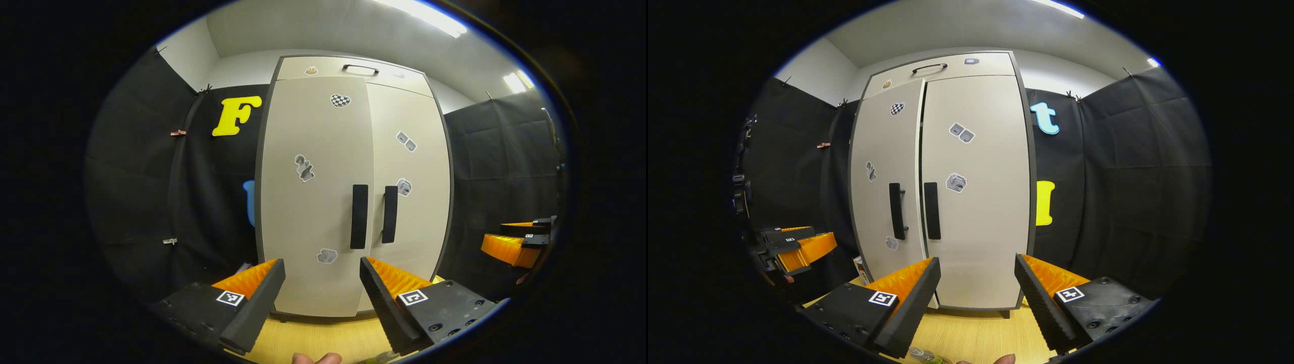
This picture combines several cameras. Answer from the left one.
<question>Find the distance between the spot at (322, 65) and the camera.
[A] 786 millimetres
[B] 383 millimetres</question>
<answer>[B]</answer>
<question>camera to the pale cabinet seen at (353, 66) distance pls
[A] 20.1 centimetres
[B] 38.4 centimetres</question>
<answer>[B]</answer>
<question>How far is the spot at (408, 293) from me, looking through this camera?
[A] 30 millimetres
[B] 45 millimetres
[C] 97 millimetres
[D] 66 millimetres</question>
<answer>[D]</answer>
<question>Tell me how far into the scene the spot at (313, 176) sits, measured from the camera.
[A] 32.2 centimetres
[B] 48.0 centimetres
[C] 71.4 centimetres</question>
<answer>[A]</answer>
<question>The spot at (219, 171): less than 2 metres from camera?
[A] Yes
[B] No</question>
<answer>[A]</answer>
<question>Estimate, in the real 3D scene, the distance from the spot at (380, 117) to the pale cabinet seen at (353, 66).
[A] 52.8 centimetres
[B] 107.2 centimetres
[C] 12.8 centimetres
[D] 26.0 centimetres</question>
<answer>[D]</answer>
